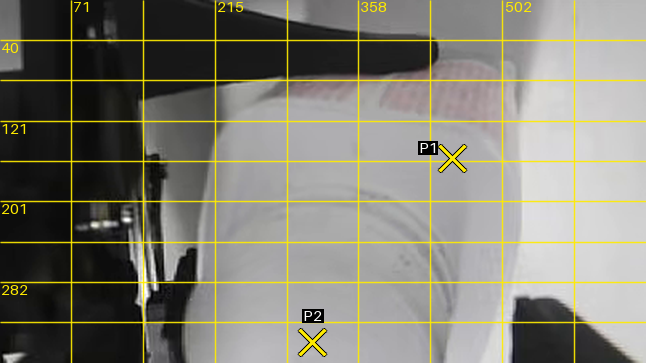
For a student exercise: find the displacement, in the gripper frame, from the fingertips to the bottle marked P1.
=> 2.3 centimetres to the right, 2.5 centimetres up and 1.9 centimetres forward in the hand's frame.
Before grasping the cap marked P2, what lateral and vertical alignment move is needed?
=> Translate 0.1 centimetres to the left and 0.9 centimetres up.
